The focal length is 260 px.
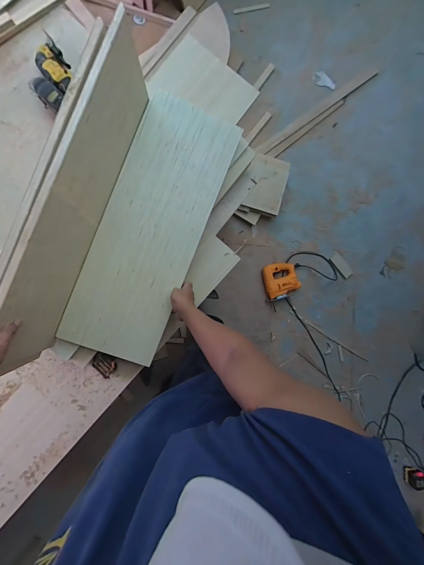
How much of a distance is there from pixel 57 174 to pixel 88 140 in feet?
0.368

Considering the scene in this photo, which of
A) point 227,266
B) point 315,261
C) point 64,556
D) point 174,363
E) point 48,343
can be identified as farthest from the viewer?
point 315,261

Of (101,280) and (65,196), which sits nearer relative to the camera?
(65,196)

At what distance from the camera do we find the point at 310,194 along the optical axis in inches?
53.25

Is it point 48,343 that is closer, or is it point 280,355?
point 48,343

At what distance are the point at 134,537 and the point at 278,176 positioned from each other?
1368 mm

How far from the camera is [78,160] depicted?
1.825 feet

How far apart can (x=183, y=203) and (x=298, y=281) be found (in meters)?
0.853

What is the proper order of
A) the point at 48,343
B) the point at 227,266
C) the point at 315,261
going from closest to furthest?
the point at 48,343, the point at 227,266, the point at 315,261

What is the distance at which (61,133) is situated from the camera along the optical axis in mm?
508

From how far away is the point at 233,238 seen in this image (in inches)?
56.04

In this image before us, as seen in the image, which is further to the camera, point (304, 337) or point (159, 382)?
point (304, 337)

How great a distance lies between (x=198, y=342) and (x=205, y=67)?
818 mm

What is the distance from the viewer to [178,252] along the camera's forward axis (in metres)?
0.791

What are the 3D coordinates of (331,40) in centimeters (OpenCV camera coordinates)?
(59.7, -121.3, 132.3)

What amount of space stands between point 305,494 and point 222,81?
986 mm

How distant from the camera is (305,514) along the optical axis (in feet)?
0.611

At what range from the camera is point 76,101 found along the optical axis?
509 millimetres

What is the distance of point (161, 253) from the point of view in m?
0.783

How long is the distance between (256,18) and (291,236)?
1121mm

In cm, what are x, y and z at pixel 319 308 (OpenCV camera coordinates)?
(62.3, 15.3, 153.7)

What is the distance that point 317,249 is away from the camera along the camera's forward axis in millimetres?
1476

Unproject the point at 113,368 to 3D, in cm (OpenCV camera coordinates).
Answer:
(-31.5, 27.4, 84.6)
